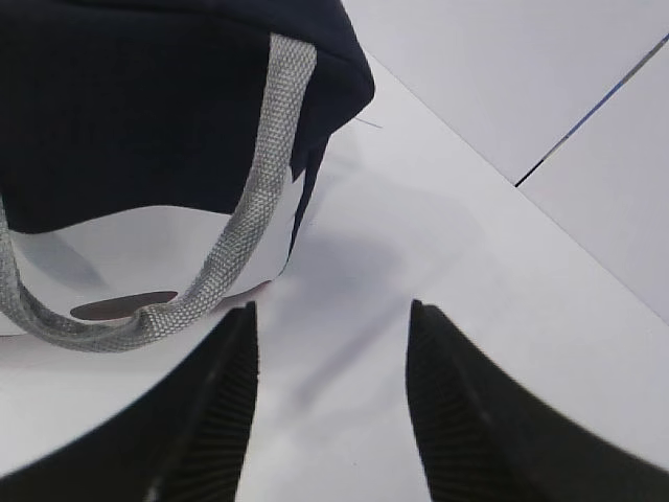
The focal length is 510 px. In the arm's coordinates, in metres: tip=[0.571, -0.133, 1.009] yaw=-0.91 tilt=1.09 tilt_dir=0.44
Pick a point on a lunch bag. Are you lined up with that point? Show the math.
Lunch bag: at (135, 105)
Spot straight below the gripper: (170, 491)
Offset right in the picture ≈ -0.059 m
Offset up in the picture ≈ 0.100 m
Picture right, in the arm's axes = (cos(yaw), sin(yaw)) = (cos(-0.91), sin(-0.91)) = (0.614, -0.790)
Picture up, in the arm's axes = (-sin(yaw), cos(yaw)) = (0.790, 0.614)
Move = offset right × picture right + offset up × picture up = -0.059 × (0.614, -0.790) + 0.100 × (0.790, 0.614) = (0.043, 0.108) m
Target = tip + move = (0.571, -0.133) + (0.043, 0.108) = (0.614, -0.025) m
Length of the move = √(0.043² + 0.108²) = 0.116 m
Lined up (within 0.02 m)? 0.116 ≥ 0.02, so no
